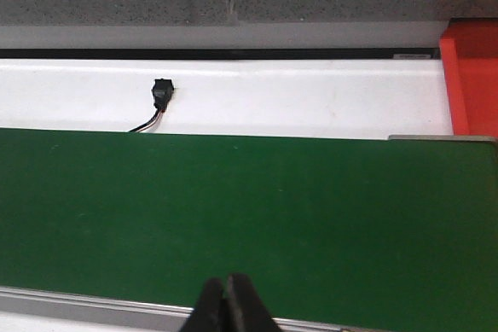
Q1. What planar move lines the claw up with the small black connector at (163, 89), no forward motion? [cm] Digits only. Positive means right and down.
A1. -7.3, -1.6

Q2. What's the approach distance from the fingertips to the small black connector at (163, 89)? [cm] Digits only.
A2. 39.0

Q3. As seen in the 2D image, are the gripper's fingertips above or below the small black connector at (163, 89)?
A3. below

